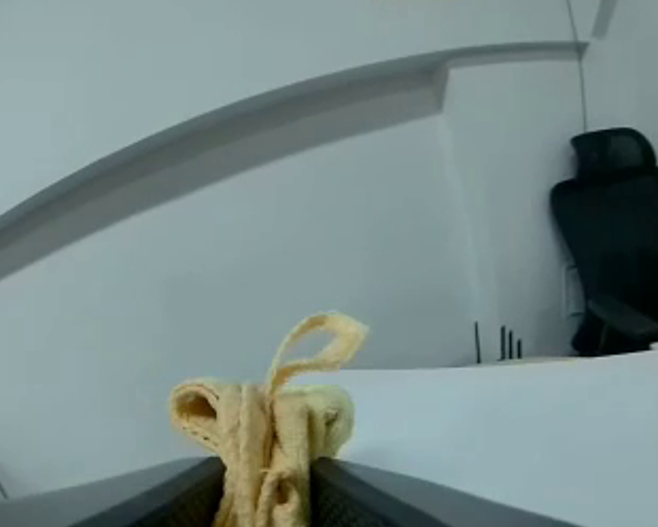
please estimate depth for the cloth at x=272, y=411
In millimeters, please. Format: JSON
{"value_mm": 96}
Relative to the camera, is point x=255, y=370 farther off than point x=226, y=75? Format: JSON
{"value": true}
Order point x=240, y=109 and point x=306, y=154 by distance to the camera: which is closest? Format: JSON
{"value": "point x=240, y=109"}
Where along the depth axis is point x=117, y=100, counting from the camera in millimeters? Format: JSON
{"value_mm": 724}
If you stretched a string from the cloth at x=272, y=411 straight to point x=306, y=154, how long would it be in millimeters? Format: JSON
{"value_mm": 990}
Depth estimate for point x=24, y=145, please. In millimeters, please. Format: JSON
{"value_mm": 674}
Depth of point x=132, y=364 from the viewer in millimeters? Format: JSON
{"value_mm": 986}
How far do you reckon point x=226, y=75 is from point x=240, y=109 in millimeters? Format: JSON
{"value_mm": 107}
